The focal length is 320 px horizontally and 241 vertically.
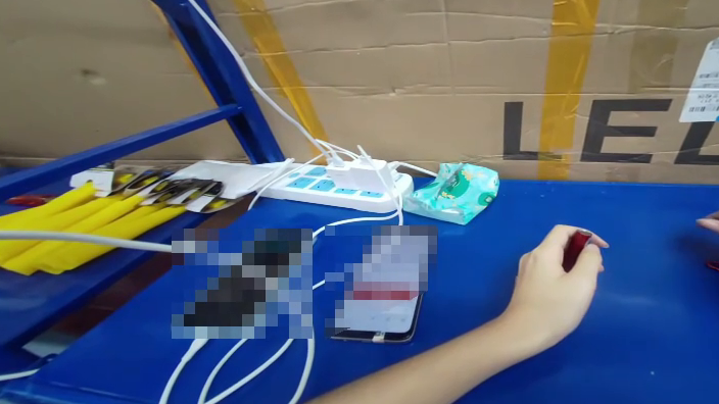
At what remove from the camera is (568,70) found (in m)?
0.311

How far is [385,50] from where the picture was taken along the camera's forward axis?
0.377m

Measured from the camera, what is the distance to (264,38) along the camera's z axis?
42.3 cm

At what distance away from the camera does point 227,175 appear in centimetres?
58.9

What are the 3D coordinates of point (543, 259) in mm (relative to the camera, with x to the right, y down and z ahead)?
(143, 61, 238)

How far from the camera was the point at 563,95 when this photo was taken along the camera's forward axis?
0.338m

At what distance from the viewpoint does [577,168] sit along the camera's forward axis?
412 millimetres

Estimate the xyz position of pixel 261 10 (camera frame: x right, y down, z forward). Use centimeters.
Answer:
(-12.0, -31.0, 39.4)

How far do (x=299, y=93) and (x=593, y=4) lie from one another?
39.9 centimetres

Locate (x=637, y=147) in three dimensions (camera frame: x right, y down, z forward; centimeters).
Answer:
(37.2, -9.2, 35.3)

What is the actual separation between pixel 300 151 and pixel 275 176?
83mm

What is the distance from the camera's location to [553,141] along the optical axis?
39.3cm

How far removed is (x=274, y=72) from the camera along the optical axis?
1.517 feet

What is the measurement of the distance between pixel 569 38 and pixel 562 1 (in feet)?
0.162

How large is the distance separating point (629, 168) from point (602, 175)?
0.038m

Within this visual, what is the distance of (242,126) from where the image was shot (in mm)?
538

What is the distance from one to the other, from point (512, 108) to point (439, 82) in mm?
108
